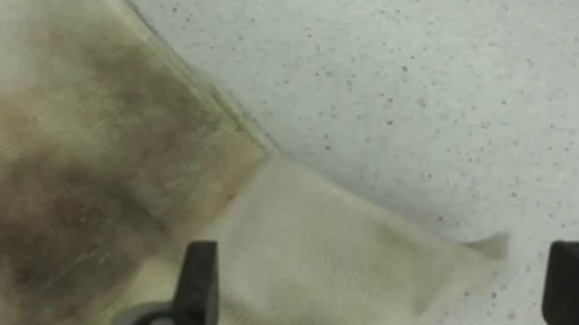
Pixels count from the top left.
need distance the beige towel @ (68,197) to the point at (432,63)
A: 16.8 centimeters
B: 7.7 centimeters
A: 16.8 centimeters
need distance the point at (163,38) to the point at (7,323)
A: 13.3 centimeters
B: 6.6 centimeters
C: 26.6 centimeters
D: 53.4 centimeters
A: 13.3 centimeters
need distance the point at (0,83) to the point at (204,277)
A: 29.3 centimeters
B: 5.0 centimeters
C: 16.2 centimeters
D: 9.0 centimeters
C: 16.2 centimeters
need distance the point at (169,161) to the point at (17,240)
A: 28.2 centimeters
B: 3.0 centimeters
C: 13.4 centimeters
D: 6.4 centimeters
D: 6.4 centimeters
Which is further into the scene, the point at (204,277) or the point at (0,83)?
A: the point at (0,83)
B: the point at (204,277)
A: the point at (0,83)
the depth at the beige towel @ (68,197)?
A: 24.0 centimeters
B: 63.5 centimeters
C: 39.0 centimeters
A: 24.0 centimeters
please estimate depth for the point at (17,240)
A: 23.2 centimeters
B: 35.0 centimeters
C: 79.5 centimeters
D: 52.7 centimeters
A: 23.2 centimeters
